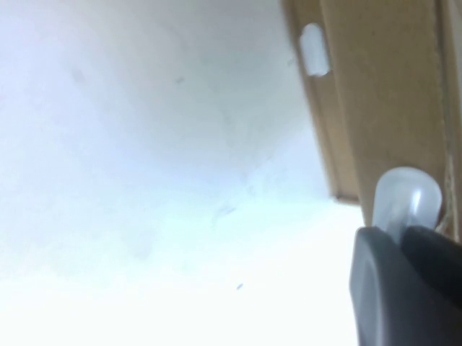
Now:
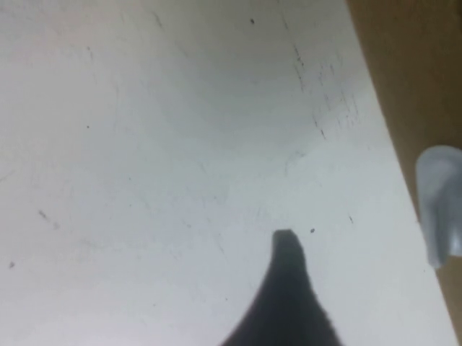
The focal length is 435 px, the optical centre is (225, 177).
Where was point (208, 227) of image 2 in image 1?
[130, 288]
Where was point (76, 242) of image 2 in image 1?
out of view
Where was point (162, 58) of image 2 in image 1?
[91, 110]
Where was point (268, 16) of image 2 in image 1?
[205, 74]
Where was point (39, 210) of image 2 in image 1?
out of view
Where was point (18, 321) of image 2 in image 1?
out of view
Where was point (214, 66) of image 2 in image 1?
[147, 120]
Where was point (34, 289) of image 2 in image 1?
out of view
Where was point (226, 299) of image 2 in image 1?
out of view
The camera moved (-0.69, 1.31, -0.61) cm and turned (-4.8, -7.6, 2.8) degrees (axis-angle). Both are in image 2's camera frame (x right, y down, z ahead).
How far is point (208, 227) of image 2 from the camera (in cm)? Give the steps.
Same point in image 1: (130, 288)
Lens distortion: small
With the camera's turn undone = (130, 288) rotated by (4.8, 7.6, -2.8) degrees = (195, 251)
Shift in y = 251 − 227 = 24 px
Pixels from centre = 251 − 177 = 74 px
Depth = (focal length × move down − pixels from centre × move ahead) / shift = (435 × 1.31 − 74 × (-0.61)) / 24 = (569.85 − (-45.14)) / 24 = 614.99 / 24 = 25.6 cm
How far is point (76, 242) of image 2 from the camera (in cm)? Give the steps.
Same point in image 1: out of view, so can't triangulate
Estimated depth ≈ 20.9 cm
